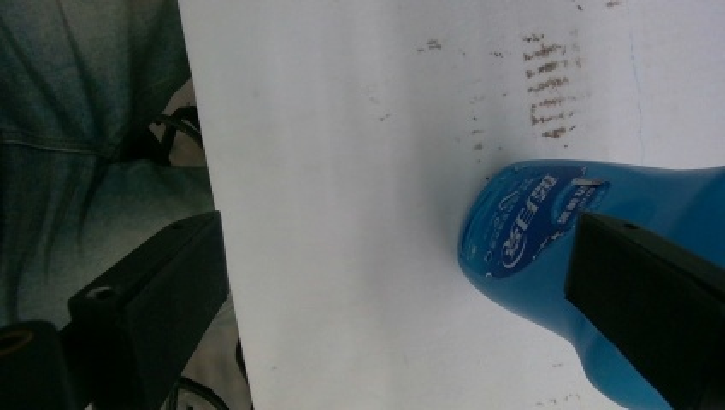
(1) In three-dimensional space, how far apart are the surface at x=260, y=105 and the surface at x=459, y=193 in mm? Roughly is fine. Answer in JSON.
Solution: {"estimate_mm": 147}
(2) Give the pixel coordinates of the blue bottle. Answer in JSON.
Solution: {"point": [548, 248]}
